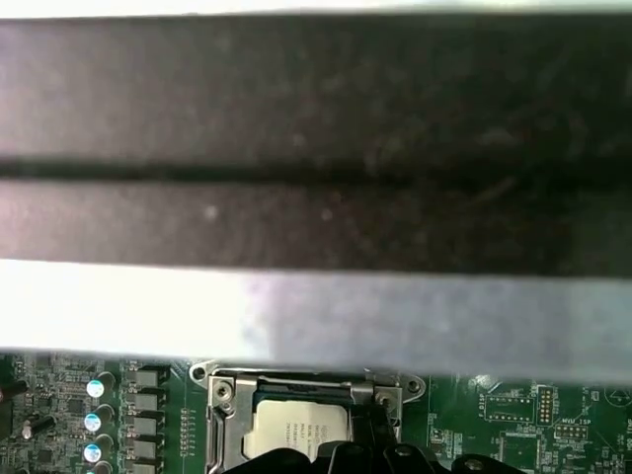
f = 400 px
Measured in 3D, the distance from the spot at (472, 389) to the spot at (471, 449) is twenty-five millimetres.
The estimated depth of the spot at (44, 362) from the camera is one hundred seventy-eight millimetres.
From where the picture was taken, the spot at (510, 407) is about one hundred sixty-three millimetres away.
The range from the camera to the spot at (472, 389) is one hundred sixty-five millimetres.
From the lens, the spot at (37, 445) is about one hundred seventy-nine millimetres away.
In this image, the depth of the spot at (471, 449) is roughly one hundred sixty-four millimetres.
